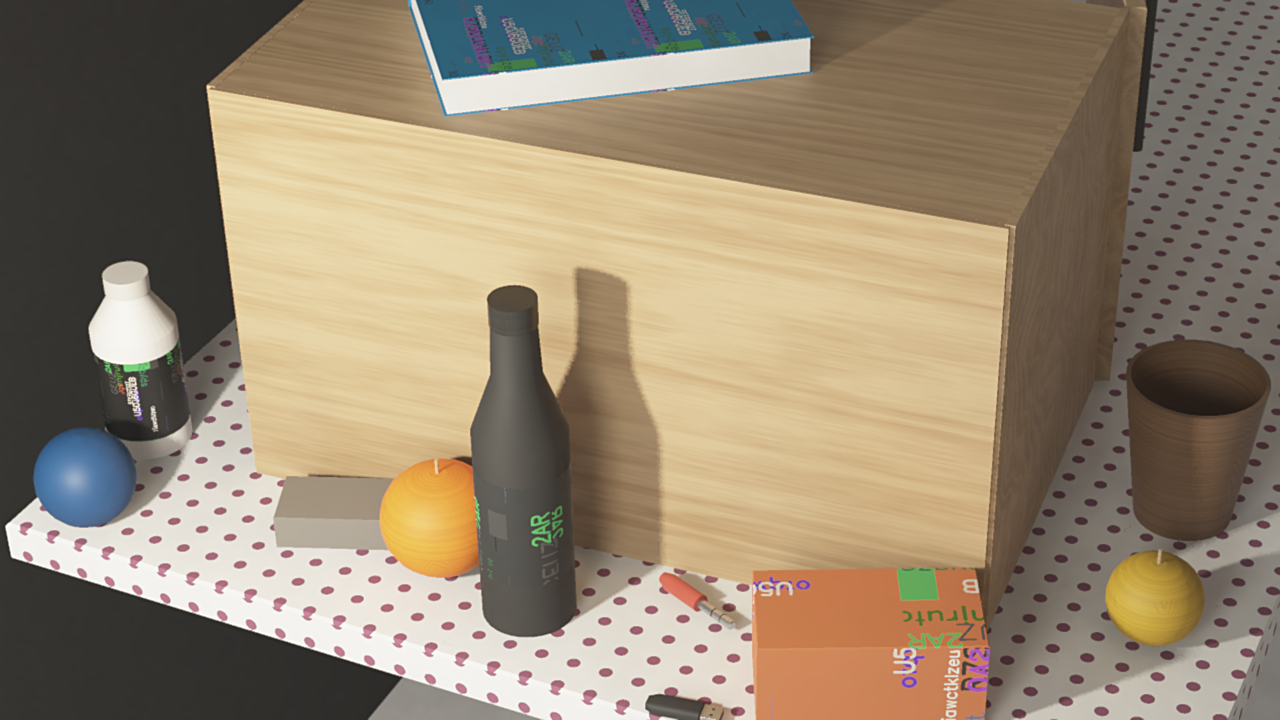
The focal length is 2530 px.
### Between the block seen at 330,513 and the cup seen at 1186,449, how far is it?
0.55 metres

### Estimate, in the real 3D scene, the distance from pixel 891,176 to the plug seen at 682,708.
0.34 metres

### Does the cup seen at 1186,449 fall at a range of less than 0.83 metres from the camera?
no

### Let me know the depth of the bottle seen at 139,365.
1.70 metres

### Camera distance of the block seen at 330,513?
1.65 metres

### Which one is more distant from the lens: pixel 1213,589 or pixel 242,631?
pixel 242,631

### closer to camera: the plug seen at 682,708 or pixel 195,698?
the plug seen at 682,708

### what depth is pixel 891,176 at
1.46 metres

